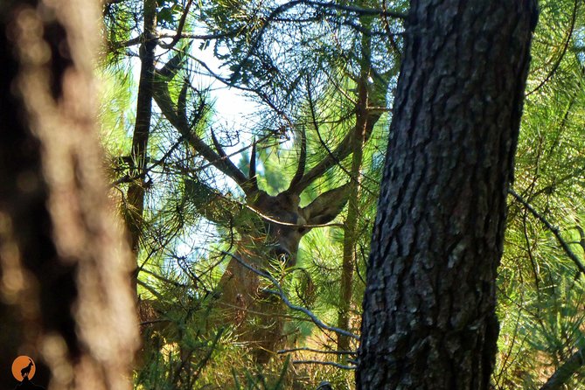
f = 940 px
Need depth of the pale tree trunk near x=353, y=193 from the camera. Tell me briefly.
Maybe 284 cm.

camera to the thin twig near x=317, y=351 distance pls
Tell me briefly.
Around 219 cm.

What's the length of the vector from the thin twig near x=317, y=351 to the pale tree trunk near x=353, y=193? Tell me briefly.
They're about 76 cm apart.

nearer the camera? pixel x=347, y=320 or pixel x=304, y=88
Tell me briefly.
It's pixel x=304, y=88.

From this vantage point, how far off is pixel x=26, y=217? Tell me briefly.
Pixel x=26, y=217 sits about 133 cm away.

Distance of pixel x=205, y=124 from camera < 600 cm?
yep

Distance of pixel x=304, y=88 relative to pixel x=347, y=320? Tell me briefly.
About 85 cm.

